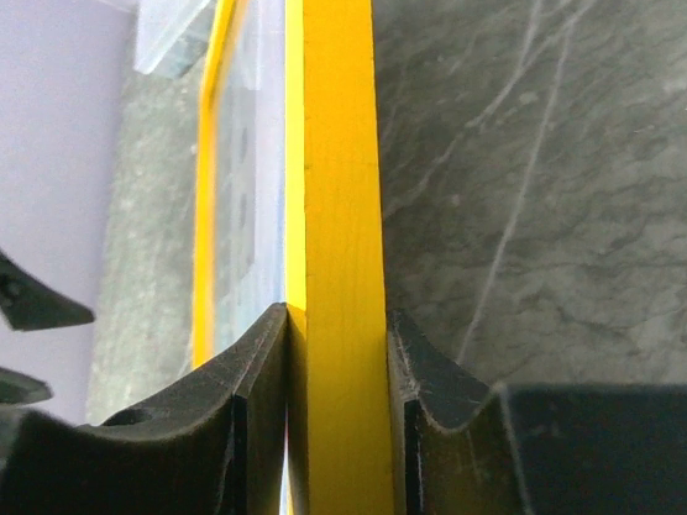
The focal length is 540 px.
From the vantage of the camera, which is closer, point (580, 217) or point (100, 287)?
point (580, 217)

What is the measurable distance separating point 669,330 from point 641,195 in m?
0.05

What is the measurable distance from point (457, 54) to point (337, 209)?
16.8cm

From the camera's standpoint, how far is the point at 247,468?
3.18 inches

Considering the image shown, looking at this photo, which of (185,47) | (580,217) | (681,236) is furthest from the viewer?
(185,47)

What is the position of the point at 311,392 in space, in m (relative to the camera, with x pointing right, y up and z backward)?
(-0.007, -0.028, -0.113)

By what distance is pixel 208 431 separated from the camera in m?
0.07

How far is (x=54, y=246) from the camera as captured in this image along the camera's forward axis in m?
0.76

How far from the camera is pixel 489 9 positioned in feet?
0.80

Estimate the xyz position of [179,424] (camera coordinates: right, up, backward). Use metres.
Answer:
(-0.021, -0.021, -0.069)

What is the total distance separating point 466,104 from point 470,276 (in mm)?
81

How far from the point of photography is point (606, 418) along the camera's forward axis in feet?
0.11

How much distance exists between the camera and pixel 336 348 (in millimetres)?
117

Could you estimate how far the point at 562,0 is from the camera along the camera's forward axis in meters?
0.21

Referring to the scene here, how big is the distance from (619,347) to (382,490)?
0.11m

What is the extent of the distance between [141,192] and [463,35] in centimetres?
50.4

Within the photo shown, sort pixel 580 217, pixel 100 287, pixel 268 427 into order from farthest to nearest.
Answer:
pixel 100 287
pixel 580 217
pixel 268 427

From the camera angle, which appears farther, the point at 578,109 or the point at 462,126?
the point at 462,126

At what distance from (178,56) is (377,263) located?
48.9cm

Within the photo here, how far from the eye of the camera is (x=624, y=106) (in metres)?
0.19

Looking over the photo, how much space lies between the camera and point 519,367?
21.1 centimetres

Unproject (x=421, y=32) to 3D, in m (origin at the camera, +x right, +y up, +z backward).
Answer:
(0.041, 0.118, -0.279)

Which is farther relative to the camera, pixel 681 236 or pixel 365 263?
pixel 681 236
